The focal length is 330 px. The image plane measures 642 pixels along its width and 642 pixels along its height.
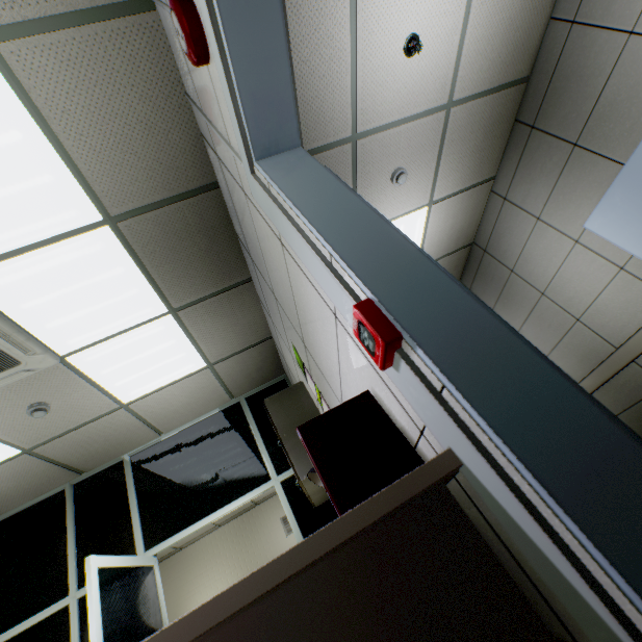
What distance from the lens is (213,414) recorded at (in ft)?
15.0

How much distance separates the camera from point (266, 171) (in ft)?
4.14

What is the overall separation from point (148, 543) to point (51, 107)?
4.12 meters

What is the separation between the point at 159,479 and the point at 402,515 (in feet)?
14.1

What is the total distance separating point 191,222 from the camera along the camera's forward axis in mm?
2644

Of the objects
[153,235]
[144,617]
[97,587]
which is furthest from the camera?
[144,617]

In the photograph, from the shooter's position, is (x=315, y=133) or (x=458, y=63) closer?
(x=315, y=133)

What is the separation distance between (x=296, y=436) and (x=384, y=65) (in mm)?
3008

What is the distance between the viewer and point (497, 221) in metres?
4.31

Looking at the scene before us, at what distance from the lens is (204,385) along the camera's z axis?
4.13m

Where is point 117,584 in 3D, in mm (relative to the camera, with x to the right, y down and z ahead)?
(-1832, 2368, 2971)

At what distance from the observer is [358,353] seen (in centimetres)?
114

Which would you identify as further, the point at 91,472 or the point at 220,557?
the point at 220,557

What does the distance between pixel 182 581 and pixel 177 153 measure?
30.9 ft

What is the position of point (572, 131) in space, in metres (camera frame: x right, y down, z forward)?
(2.36, -1.77, 3.13)

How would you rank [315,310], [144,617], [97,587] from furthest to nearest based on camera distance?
[144,617] > [97,587] > [315,310]

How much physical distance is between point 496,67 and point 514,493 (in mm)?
3734

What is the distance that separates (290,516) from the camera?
146 inches

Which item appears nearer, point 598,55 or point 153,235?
point 153,235

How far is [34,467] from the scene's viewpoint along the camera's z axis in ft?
12.2

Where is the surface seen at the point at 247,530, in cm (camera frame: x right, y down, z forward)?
(-185, 527, 832)

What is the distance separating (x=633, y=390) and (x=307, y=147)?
4251 mm

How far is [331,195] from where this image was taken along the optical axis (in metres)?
1.13
